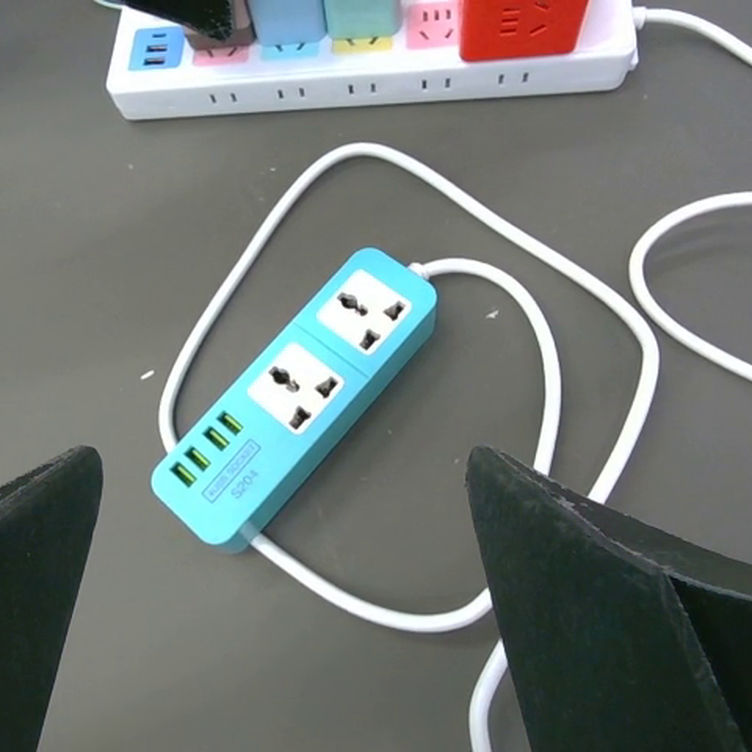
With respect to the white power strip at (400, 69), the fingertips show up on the left side of the frame.
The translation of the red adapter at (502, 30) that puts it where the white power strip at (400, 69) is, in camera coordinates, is 2 in left, 0 in down and 1 in forward.
